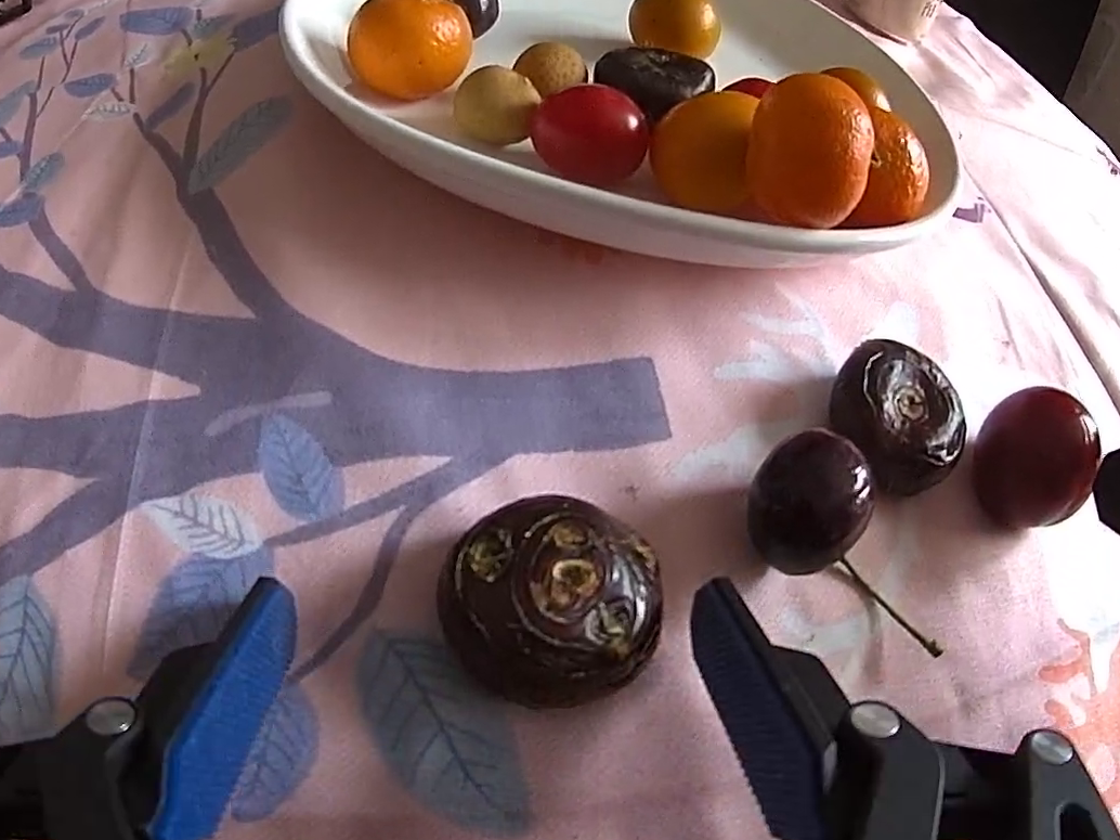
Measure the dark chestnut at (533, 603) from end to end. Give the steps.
Real size ≈ 3.9 cm
Edge pixels: (440, 617), (661, 586)
Size in the image = sqrt((661 - 440)^2 + (617 - 586)^2) = 223 px
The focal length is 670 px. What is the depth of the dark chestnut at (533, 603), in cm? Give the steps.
Depth = focal length * real size / size in the image = 670 * 3.9 / 223 = 11.7 cm
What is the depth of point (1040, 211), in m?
0.234
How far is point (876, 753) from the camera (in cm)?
6.4
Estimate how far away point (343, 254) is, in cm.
16.9
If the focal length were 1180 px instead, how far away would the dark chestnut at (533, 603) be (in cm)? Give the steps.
Depth = focal length * real size / size in the image = 1180 * 3.9 / 223 = 20.6 cm
